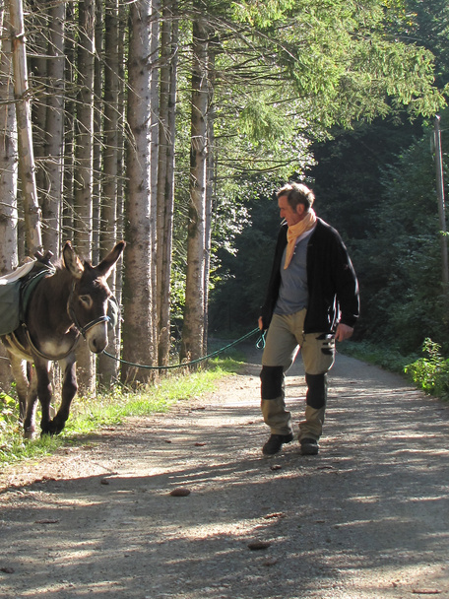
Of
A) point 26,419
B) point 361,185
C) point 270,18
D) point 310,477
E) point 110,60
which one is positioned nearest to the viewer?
point 310,477

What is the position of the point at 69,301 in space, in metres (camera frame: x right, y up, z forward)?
(-1.58, -0.02, 8.63)

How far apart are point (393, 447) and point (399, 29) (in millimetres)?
48115

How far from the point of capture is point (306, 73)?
54.6ft

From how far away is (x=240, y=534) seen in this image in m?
5.56

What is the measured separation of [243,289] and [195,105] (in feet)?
144

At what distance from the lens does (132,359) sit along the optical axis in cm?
1633

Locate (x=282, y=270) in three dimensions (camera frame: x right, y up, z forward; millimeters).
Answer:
(547, 282, 8225)

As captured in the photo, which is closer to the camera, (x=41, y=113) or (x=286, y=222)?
(x=286, y=222)

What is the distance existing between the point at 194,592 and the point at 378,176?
5495 cm

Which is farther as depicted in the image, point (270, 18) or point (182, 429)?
point (270, 18)

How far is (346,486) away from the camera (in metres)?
6.69

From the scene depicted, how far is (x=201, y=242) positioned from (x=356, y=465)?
1707cm

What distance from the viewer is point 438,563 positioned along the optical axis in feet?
15.4

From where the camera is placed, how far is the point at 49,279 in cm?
917

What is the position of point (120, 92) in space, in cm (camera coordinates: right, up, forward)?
(-254, 508, 2057)

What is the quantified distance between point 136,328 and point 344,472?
30.6 ft

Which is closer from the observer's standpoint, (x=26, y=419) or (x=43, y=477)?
(x=43, y=477)

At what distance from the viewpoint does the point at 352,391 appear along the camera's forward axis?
2016 centimetres

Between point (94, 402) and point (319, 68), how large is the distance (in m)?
8.13

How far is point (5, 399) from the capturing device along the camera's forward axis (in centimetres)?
1093

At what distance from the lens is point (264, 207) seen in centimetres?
6182

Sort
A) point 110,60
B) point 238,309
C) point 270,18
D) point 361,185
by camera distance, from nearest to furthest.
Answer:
point 270,18, point 110,60, point 361,185, point 238,309
